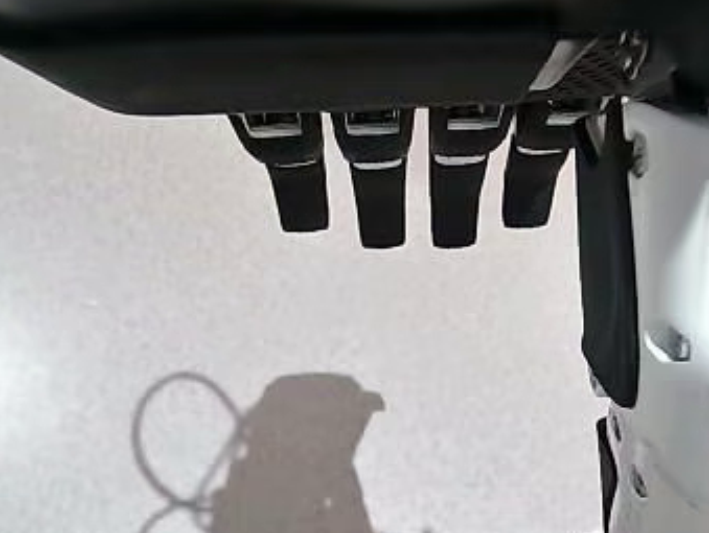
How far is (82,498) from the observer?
549mm

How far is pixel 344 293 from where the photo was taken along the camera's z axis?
659mm

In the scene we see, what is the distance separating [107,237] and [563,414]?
459mm

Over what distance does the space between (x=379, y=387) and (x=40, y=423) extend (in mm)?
280

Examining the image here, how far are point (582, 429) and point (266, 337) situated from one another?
0.310m

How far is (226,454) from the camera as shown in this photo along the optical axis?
22.68 inches

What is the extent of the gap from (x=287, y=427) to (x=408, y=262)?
0.205 meters

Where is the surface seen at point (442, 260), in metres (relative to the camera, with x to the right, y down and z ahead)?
(0.091, -0.006, 0.690)

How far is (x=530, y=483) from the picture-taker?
59.5 cm

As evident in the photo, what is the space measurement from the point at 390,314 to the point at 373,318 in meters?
0.017

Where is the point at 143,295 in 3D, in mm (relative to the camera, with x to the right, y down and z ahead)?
(-188, 27, 631)

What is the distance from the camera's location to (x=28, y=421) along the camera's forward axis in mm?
571

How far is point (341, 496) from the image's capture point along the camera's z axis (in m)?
0.571

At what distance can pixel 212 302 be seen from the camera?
0.638m

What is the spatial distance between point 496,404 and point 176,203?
0.364 metres

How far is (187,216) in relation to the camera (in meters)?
0.675

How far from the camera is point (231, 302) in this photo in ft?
2.100

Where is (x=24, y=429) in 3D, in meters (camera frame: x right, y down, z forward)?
(-0.263, 0.131, 0.568)
